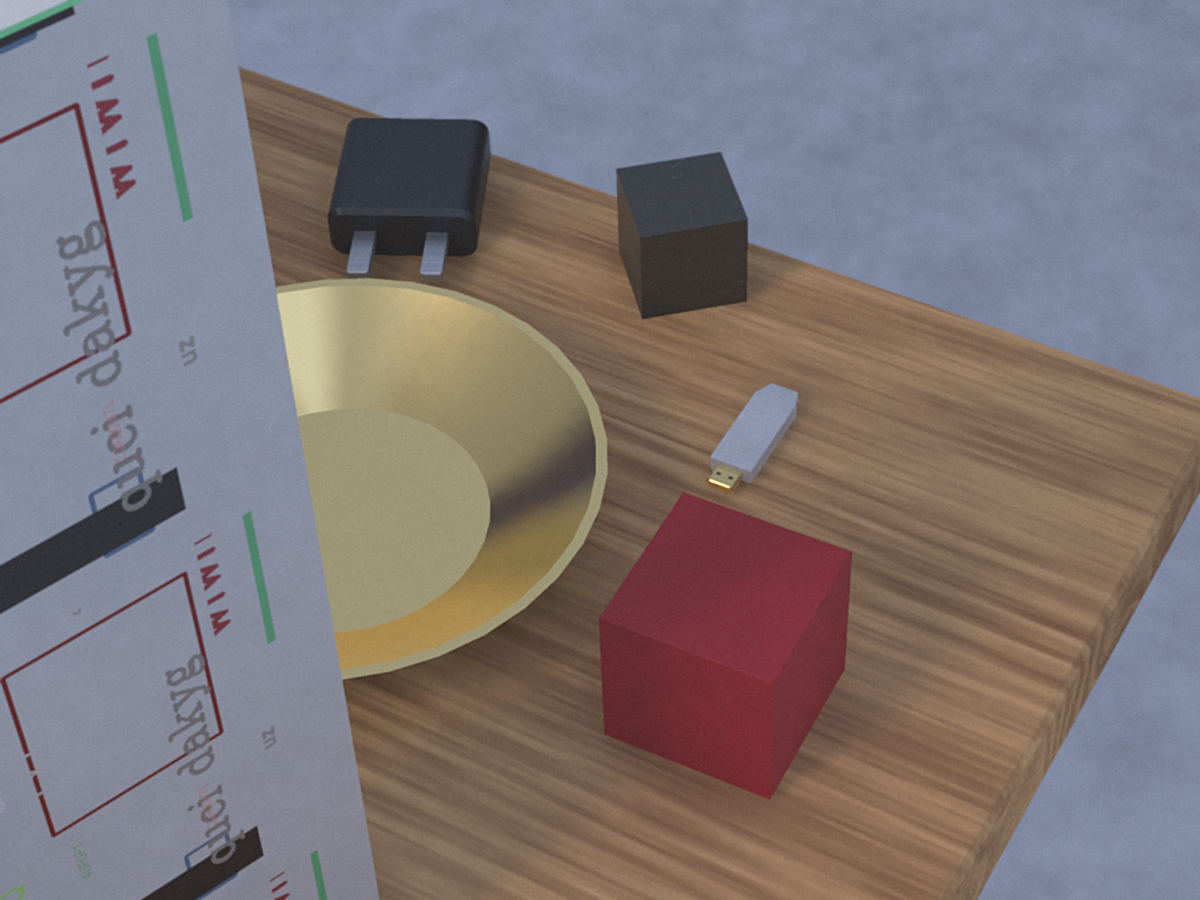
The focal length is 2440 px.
<question>What is the distance between the camera and the cube at [682, 235]? Tell me briefly.</question>
<answer>About 70.3 centimeters.</answer>
<question>Looking at this photo, what's the depth of the plug at [752, 437]? Tell me briefly.</question>
<answer>About 68.0 centimeters from the camera.</answer>
<question>Please estimate how far the plug at [752, 437] lies from the cube at [682, 235]. Tell me briefly.</question>
<answer>The distance is about 6.5 centimeters.</answer>
<question>Check if the point at [768, 397] is closer to camera than the point at [618, 642].</question>
<answer>No.</answer>
<question>Tell me the depth offset from the point at [330, 599] to the point at [298, 67]. Tell me briefly.</question>
<answer>151.7 centimeters, approximately.</answer>
